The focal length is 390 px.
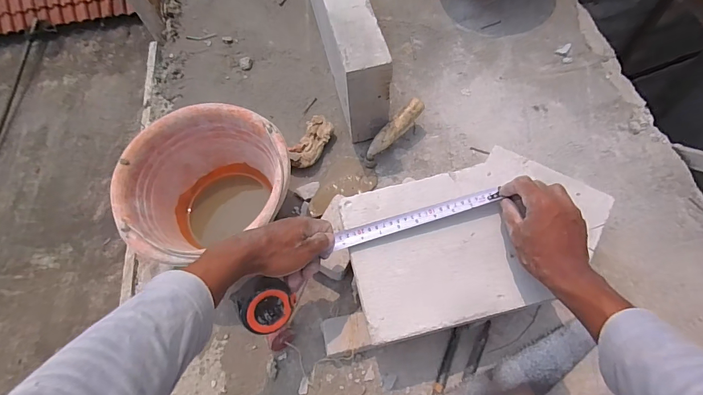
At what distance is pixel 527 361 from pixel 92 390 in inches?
21.68

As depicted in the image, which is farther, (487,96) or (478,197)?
(487,96)

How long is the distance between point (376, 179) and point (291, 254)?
0.324 m

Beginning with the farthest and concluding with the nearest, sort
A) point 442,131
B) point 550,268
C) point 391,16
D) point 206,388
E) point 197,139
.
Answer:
point 391,16, point 442,131, point 197,139, point 206,388, point 550,268

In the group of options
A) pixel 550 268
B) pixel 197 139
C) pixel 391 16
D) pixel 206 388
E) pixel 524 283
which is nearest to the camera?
pixel 550 268

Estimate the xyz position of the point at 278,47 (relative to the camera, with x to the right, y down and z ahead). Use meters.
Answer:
(-0.165, -0.340, 0.878)

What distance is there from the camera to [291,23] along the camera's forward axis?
35.91 inches

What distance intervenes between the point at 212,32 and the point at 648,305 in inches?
39.71

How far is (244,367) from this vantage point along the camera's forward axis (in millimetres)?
600

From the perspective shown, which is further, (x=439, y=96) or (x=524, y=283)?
(x=439, y=96)

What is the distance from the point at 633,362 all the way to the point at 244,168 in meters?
0.665

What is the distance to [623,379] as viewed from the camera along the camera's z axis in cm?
32.9

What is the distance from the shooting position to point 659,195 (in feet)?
2.239

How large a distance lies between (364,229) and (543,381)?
349 millimetres

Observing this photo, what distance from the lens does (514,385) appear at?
0.563 meters

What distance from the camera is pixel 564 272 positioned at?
15.85 inches

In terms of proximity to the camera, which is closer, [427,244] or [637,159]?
[427,244]

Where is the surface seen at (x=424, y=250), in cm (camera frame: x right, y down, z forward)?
(9.7, 7.0, 51.1)

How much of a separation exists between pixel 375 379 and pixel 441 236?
24.9cm

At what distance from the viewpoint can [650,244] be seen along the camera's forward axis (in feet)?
2.129

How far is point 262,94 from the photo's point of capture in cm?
82.6

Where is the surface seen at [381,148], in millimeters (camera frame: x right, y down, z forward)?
(55, -89, 706)

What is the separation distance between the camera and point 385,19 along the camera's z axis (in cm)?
85.4
